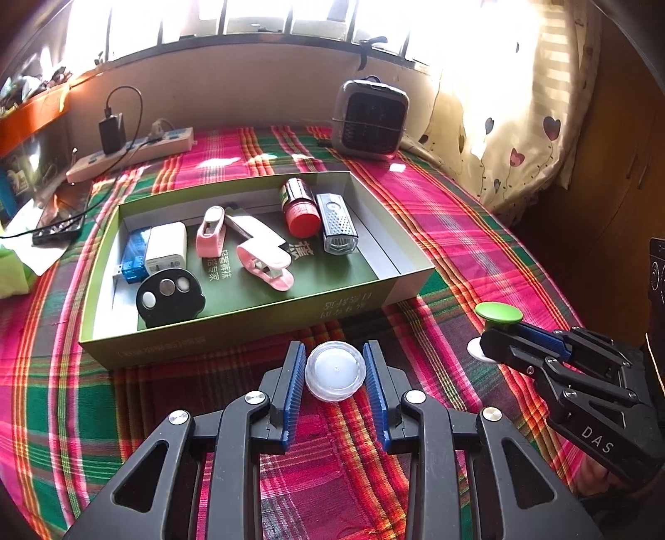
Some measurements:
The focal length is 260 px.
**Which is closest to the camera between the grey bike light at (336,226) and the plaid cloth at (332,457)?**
The plaid cloth.

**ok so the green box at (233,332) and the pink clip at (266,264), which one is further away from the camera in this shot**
The pink clip.

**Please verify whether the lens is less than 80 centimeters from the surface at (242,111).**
Yes.

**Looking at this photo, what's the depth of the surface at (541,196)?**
65.7 centimeters.

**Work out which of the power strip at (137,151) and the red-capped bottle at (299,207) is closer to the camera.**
The red-capped bottle.

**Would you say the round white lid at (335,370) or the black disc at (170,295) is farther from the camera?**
The black disc.

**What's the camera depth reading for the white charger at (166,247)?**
16.1 centimeters.

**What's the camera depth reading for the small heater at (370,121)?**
33.9 centimeters.

